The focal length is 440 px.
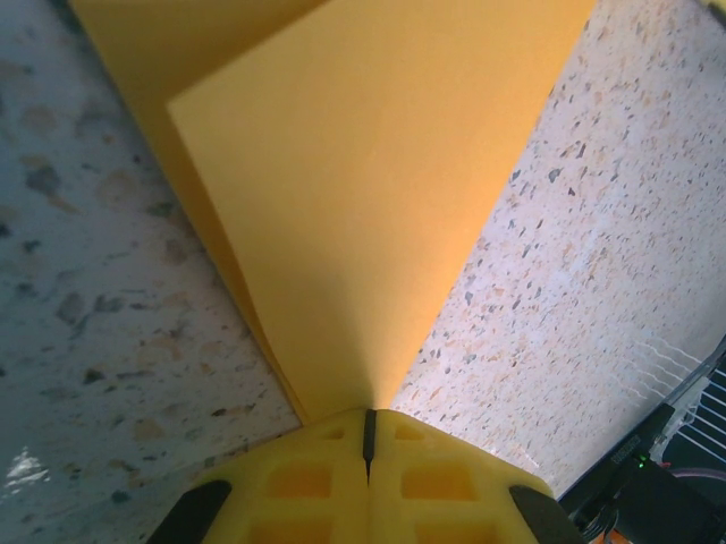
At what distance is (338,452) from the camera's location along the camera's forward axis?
0.072 meters

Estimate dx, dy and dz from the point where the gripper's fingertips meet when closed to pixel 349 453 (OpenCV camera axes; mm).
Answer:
(-3, -5, -22)

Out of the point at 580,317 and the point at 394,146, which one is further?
the point at 580,317

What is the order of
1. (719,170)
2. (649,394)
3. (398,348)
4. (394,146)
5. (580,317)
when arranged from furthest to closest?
(649,394) → (719,170) → (580,317) → (398,348) → (394,146)

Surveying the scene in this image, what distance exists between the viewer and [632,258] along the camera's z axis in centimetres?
15.7

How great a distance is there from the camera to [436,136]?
0.216 feet

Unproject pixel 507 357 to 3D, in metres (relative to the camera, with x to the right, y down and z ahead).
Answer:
(0.042, 0.025, 0.127)

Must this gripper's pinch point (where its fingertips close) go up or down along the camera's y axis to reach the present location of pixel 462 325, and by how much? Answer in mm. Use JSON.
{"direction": "up", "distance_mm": 22}

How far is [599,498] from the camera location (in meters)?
0.343

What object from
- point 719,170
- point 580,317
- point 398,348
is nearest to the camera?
point 398,348

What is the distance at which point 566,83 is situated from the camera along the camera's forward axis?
0.083m

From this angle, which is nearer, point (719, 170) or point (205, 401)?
point (205, 401)

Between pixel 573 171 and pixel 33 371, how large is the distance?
0.105 metres

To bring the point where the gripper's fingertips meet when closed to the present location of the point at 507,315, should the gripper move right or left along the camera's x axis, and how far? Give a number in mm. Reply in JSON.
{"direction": "right", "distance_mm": 36}

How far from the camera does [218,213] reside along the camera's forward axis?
49 millimetres

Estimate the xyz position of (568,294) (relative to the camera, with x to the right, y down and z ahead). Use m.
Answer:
(0.063, 0.007, 0.134)

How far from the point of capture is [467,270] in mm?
93

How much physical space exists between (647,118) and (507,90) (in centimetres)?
6.4

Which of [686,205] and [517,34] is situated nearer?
[517,34]

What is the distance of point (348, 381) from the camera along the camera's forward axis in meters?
0.081

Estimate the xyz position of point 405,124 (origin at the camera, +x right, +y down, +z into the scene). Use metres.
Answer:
(0.006, -0.020, 0.061)

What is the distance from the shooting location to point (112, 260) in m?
0.047

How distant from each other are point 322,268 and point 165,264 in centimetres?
2.1

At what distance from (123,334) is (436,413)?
3.30 inches

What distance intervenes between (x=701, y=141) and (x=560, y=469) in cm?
19.3

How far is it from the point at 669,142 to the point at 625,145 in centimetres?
3.0

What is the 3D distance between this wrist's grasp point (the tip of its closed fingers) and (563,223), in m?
0.069
